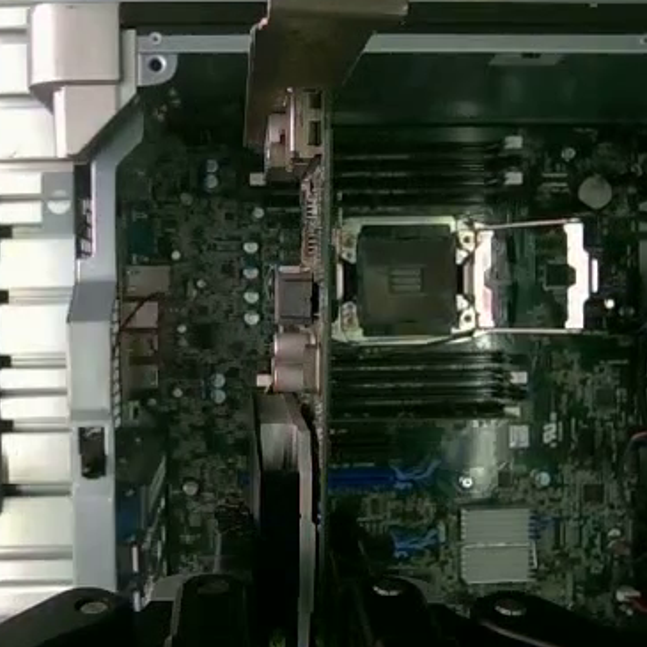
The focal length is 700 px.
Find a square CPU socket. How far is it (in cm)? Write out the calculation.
Location: (405, 261)
Endpoints: (406, 226), (406, 335)
Apparent size = 335 - 226 = 109 px
Actual size: about 6.5 cm
Depth = focal length * actual size / apparent size = 700 * 6.5 / 109 = 41.7 cm
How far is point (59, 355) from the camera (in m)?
0.430
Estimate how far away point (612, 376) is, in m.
0.419
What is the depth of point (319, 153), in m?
0.142
